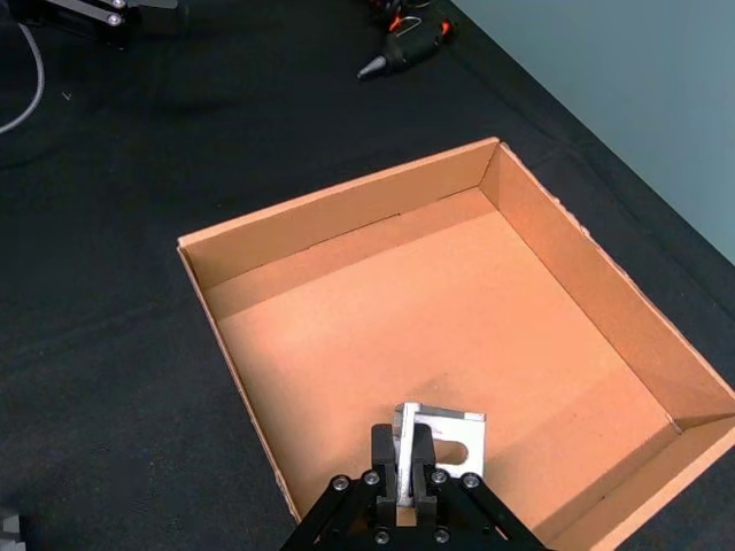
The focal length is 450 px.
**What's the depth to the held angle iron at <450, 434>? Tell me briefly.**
Roughly 6.1 inches from the viewpoint.

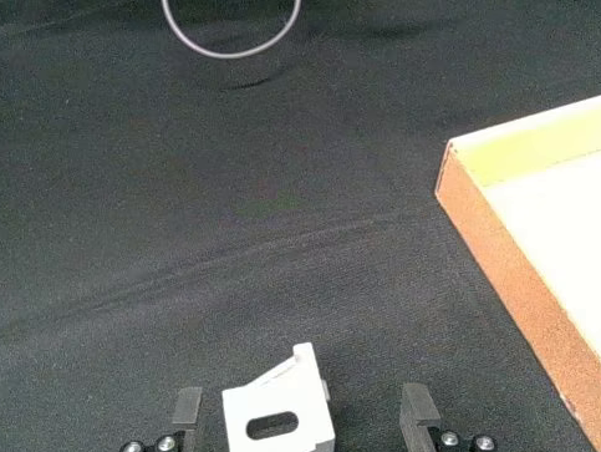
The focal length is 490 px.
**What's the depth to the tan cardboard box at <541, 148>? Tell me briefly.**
Roughly 10.3 inches from the viewpoint.

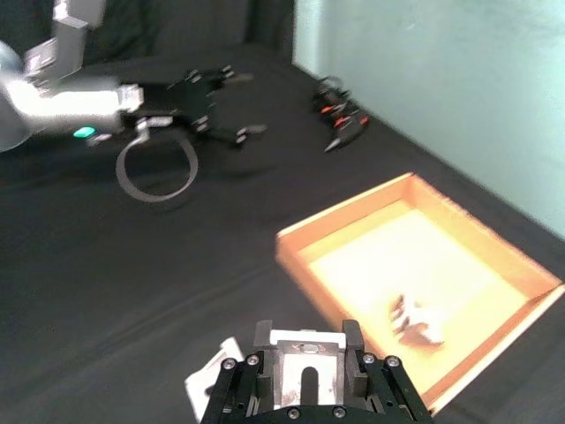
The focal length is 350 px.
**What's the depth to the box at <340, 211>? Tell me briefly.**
Roughly 15.4 inches from the viewpoint.

